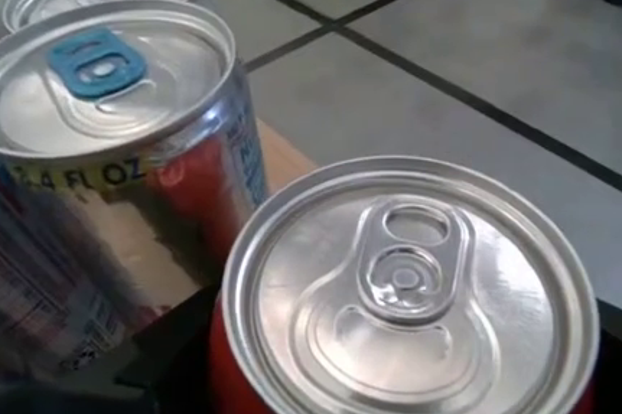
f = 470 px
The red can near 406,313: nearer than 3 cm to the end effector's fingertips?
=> No.
